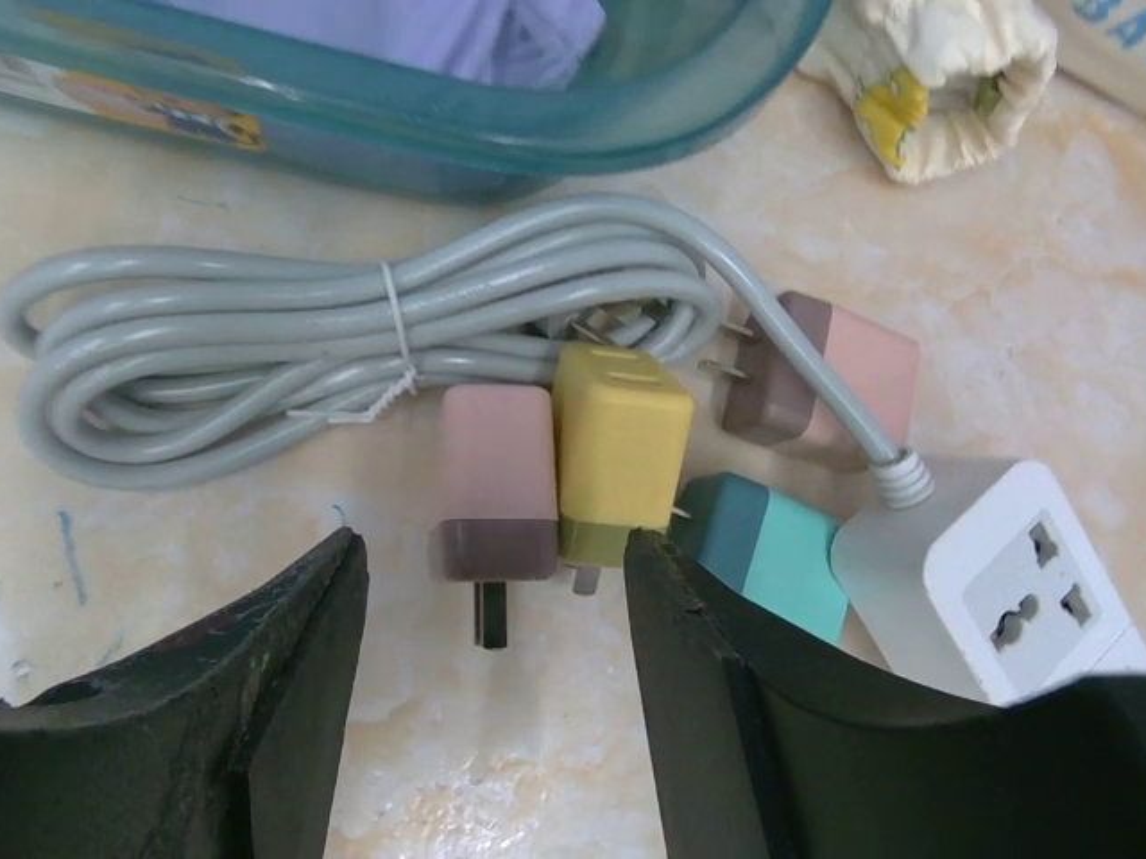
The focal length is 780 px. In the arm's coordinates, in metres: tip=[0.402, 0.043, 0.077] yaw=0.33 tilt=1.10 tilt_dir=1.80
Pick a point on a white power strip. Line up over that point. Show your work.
White power strip: at (1000, 573)
Going straight down, the gripper lands at: (481, 549)
Offset right in the image ≈ 0.123 m
Offset up in the image ≈ -0.004 m
Image right, in the arm's axes = (cos(yaw), sin(yaw)) = (cos(0.33), sin(0.33)) = (0.946, 0.324)
Image up, in the arm's axes = (-sin(yaw), cos(yaw)) = (-0.324, 0.946)
Move = offset right * image right + offset up * image up = 0.123 * (0.946, 0.324) + (-0.004) * (-0.324, 0.946) = (0.118, 0.036) m
New position = tip + move = (0.402, 0.043) + (0.118, 0.036) = (0.520, 0.079) m
Distance to move = sqrt(0.118^2 + 0.036^2) = 0.123 m
Lined up before moving (within 0.02 m)? 0.123 >= 0.02, so no
